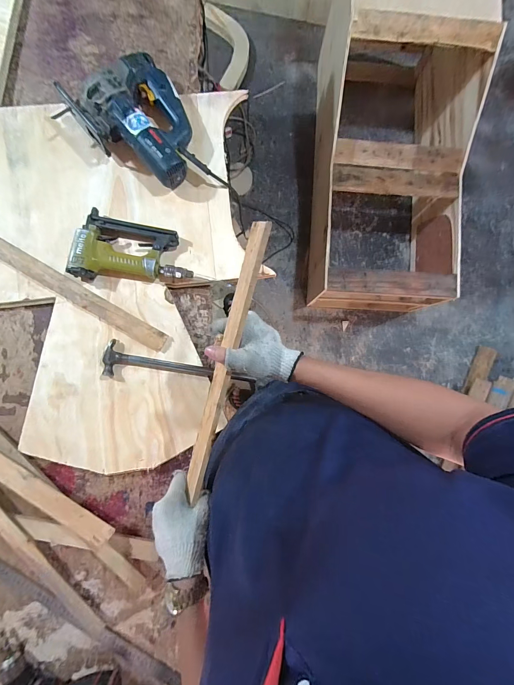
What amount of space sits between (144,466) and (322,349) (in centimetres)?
96.6

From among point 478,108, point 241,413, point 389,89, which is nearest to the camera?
point 241,413

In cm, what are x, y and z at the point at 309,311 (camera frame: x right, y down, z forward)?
(24.9, -14.7, 142.6)

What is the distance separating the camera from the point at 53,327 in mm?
625

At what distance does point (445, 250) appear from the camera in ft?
3.864

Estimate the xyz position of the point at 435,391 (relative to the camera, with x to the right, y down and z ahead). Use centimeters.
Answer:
(22.0, 6.1, 37.3)

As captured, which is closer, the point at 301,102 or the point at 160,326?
the point at 160,326

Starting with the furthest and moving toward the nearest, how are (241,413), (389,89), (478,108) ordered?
(389,89) > (478,108) > (241,413)

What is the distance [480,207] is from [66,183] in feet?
5.611

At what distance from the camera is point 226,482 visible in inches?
16.27

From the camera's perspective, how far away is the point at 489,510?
6.96 inches

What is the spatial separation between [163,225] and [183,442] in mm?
453

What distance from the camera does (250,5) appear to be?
4.562 ft

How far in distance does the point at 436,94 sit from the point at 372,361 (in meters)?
1.190

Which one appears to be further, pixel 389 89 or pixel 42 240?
pixel 389 89

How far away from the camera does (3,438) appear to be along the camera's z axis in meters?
0.613

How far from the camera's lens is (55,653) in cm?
60.7

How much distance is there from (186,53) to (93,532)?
3.340ft

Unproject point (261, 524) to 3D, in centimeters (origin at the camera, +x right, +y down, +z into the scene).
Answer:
(0.5, 19.2, 31.9)

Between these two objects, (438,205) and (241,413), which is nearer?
(241,413)

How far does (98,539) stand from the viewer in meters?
0.582

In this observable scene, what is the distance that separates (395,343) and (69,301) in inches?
51.78

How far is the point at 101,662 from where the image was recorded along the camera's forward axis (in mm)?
607
